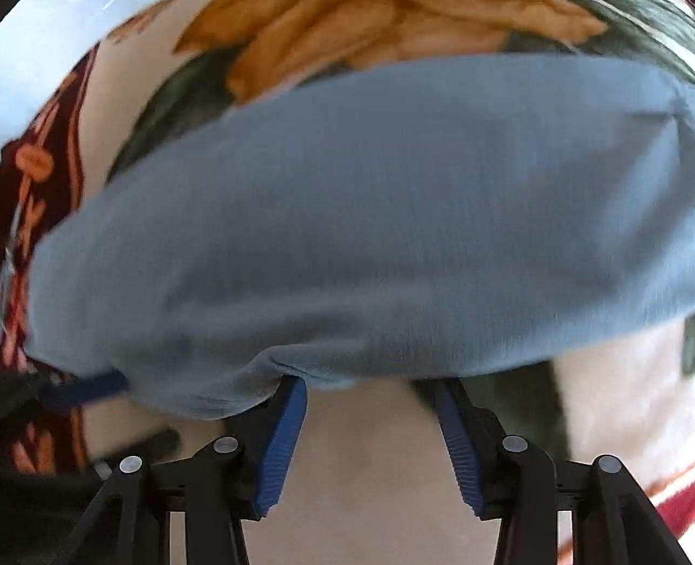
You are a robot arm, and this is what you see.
1. At what distance from the camera does the surface at <613, 426> appear, in mm?
112 mm.
2. How far from the camera would you say the surface at <579, 207> is, in mm?
117 mm.
3. How far would I have to move to get from the surface at <532, 264> to the surface at <579, 207> in a straight line, in mm?
37 mm.
4. Is the gap between the camera and the surface at <611, 196> smaller than 50 mm?
Nope.
5. 300 mm — is the surface at <364, 392> closer than that to the camera?
Yep.
6. Along the viewing direction, how far away is the surface at <251, 558>, in mm?
133 mm.
7. What is the distance between the camera and the surface at <532, 264>, in mm?
118 mm.
8. How far into the scene is the surface at <299, 401>, counting from the camera, in mm?
112 mm.
